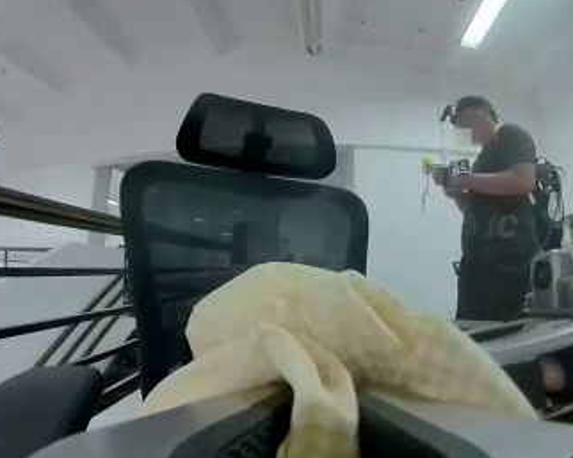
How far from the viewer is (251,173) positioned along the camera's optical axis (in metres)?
0.601

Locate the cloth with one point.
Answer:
[321,380]

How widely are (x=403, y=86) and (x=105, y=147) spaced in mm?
3945

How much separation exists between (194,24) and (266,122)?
3.330 metres

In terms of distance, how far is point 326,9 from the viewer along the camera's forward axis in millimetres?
2339

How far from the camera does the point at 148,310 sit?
395mm

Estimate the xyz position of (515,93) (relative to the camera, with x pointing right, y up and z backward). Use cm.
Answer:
(292.9, 185.5, -260.3)

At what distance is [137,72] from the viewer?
11.016 ft

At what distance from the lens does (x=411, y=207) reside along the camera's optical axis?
8.977ft

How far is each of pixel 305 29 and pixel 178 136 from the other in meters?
2.976

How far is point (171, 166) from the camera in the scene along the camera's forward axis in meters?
0.508

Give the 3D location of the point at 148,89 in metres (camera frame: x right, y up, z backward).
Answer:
(-1.895, 1.897, -3.305)

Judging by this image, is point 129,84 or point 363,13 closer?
point 363,13

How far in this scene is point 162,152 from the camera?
321.6cm

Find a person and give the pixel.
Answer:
(486,212)

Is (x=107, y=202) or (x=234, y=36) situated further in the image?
(x=107, y=202)

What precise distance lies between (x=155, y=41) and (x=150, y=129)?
121.3 centimetres

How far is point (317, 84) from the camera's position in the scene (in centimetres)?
297.9
